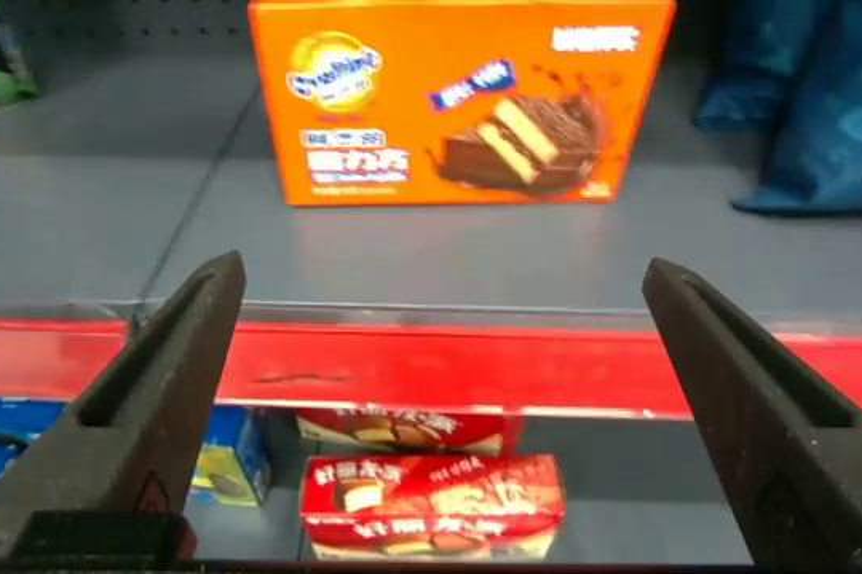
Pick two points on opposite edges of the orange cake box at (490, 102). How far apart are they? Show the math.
Physical size ~ 17.3 cm
Endpoints: (267, 102), (644, 102)
Size in pixels = 644 - 267 = 377 px
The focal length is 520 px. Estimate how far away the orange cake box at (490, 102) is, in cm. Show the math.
Distance = focal length * physical size / size in pixels = 520 * 17.3 / 377 = 23.9 cm
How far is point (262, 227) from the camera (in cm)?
26.6
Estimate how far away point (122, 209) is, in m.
0.282
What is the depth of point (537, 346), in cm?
21.8
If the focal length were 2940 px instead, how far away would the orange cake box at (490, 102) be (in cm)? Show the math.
Distance = focal length * physical size / size in pixels = 2940 * 17.3 / 377 = 134.9 cm
